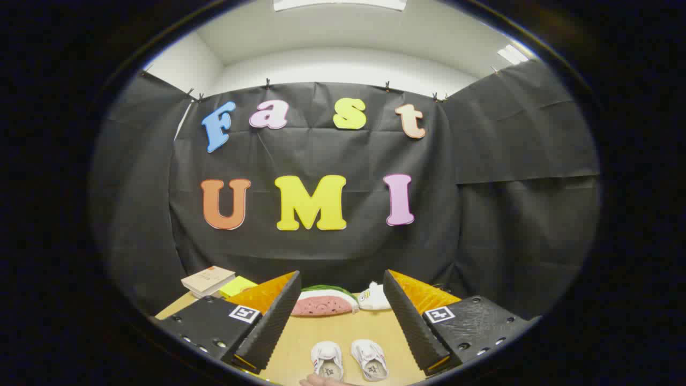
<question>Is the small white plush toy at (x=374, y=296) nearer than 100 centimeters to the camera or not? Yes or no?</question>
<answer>Yes</answer>
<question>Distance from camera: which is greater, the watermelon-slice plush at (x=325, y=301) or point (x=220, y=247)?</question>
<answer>Point (x=220, y=247)</answer>
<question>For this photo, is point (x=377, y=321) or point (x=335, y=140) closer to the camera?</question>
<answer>Point (x=377, y=321)</answer>
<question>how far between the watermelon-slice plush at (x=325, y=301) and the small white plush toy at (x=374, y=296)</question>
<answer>19.1 centimeters</answer>
